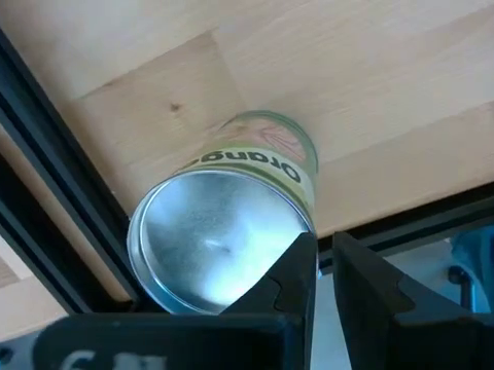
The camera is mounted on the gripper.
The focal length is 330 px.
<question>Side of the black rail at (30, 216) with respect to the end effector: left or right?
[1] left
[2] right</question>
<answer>1</answer>
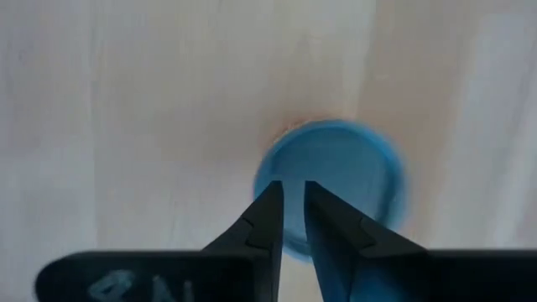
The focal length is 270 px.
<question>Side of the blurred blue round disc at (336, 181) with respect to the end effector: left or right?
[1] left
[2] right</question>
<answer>2</answer>
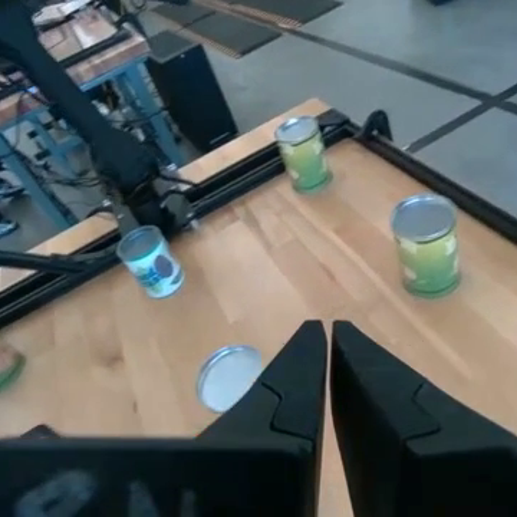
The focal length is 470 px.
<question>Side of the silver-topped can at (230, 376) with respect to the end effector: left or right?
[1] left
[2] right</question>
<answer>1</answer>
